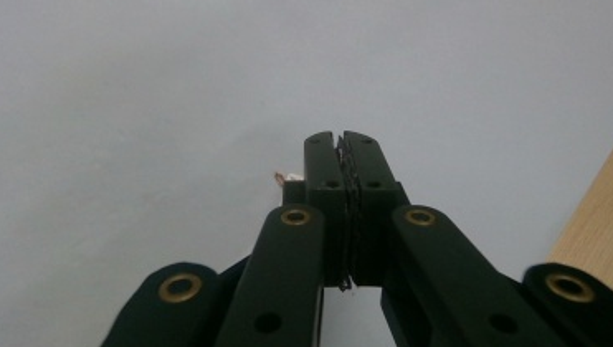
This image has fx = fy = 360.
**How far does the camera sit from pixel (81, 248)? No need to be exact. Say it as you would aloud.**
Twelve centimetres.

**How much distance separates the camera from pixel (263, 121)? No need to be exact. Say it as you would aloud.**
Fifteen centimetres.

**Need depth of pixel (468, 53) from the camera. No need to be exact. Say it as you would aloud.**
Nineteen centimetres.

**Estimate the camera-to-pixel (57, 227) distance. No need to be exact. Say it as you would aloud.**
Twelve centimetres.

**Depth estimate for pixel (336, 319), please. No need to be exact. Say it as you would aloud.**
Thirteen centimetres.

